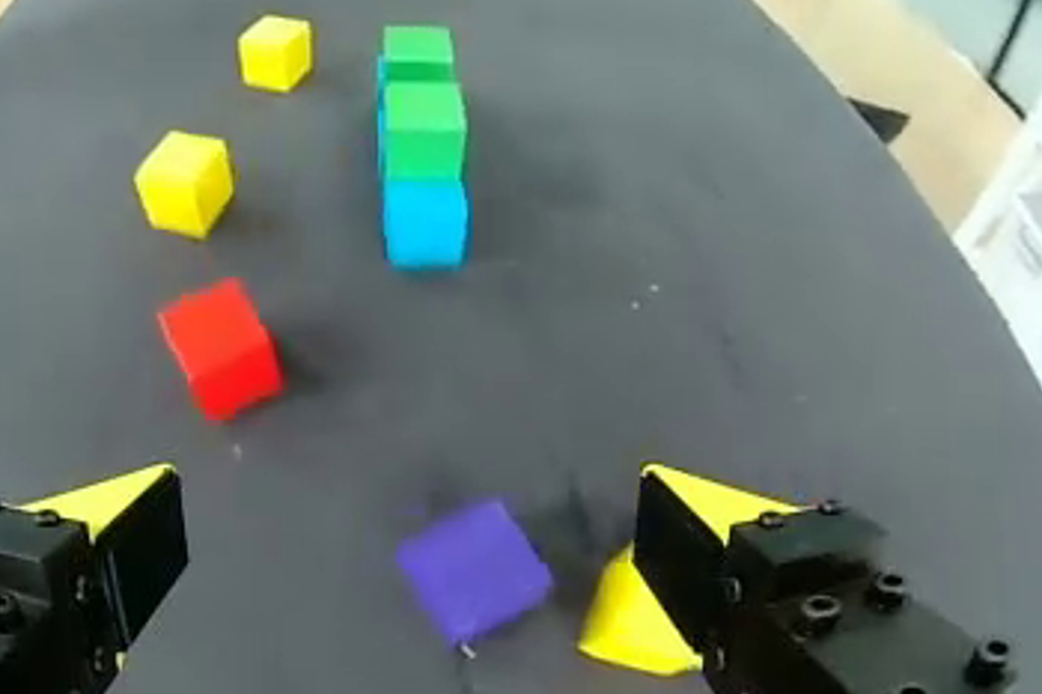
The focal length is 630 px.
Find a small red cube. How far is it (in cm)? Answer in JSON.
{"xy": [218, 338], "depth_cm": 19.5}
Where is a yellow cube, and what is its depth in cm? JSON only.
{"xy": [186, 180], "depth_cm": 24.4}
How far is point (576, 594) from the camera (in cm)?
17.2
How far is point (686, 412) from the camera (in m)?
0.217
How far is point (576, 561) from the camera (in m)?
0.179
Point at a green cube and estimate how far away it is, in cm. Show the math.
Position in the image: (424, 144)
Edge pixels: (425, 84), (425, 177)
Size in the image = 177 - 84 = 93 px
Actual size ~ 3.7 cm
Depth = focal length * actual size / size in the image = 630 * 3.7 / 93 = 25.1 cm
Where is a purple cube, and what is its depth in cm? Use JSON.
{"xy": [477, 573], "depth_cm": 14.9}
